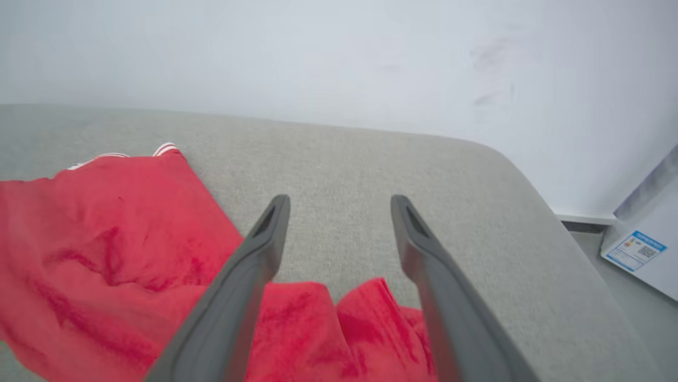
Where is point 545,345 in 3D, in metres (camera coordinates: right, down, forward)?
(0.163, 0.124, 0.194)

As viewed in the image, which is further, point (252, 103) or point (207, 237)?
point (252, 103)

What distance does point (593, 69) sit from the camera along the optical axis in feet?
1.624

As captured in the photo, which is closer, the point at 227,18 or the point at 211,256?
the point at 211,256

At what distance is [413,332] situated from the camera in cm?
17.7

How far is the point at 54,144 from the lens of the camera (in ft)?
1.120

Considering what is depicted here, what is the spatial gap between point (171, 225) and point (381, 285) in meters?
0.181

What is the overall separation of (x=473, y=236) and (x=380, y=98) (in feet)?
1.303

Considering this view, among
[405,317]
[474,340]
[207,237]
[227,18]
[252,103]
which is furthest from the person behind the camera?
[252,103]

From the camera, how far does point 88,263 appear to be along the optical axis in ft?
0.593

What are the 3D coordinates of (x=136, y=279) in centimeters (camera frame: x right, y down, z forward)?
(-14.9, 6.7, 18.5)

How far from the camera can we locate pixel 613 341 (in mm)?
198

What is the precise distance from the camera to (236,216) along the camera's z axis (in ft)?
0.847

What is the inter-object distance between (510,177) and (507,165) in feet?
0.153

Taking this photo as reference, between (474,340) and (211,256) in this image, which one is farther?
(211,256)

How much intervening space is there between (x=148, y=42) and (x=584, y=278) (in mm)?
824

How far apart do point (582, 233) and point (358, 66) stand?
83.2 centimetres

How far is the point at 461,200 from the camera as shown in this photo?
0.312 m

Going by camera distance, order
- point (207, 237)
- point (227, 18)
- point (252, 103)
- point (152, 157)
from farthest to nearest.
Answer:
point (252, 103) > point (227, 18) > point (152, 157) > point (207, 237)

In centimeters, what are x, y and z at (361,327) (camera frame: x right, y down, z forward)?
(1.6, 9.7, 17.9)

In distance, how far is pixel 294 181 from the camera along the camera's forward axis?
0.309 m

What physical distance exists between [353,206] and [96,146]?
36.3cm

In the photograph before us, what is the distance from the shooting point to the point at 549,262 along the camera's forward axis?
0.255 meters
